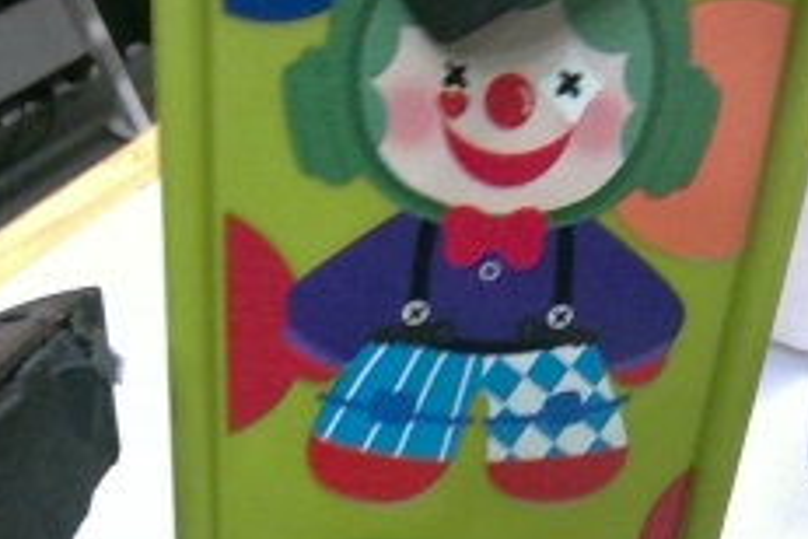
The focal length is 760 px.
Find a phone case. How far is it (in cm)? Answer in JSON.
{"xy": [480, 218], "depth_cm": 7.7}
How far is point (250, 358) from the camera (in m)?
0.093
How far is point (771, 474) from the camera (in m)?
0.237
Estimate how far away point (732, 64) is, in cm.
7.3
